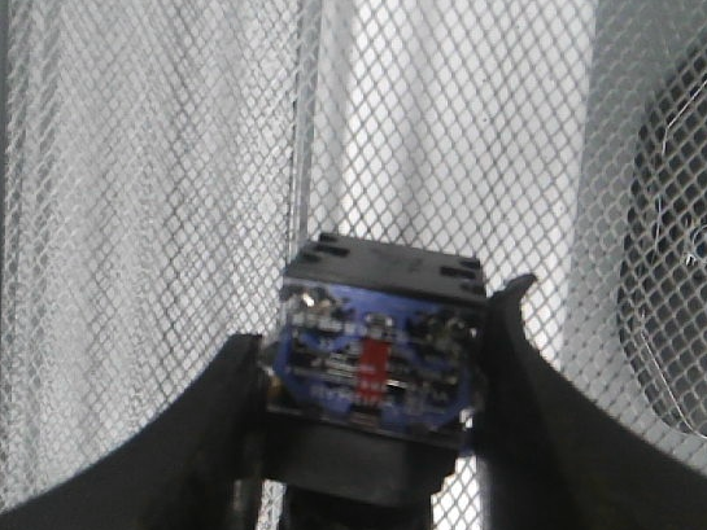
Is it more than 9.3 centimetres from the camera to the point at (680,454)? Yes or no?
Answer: Yes
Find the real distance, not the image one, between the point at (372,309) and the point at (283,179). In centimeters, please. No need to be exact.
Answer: Around 14 centimetres
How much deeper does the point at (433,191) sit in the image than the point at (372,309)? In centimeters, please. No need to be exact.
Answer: Around 13 centimetres
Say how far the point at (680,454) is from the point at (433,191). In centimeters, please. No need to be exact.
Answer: Around 13 centimetres
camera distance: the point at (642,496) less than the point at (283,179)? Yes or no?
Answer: Yes
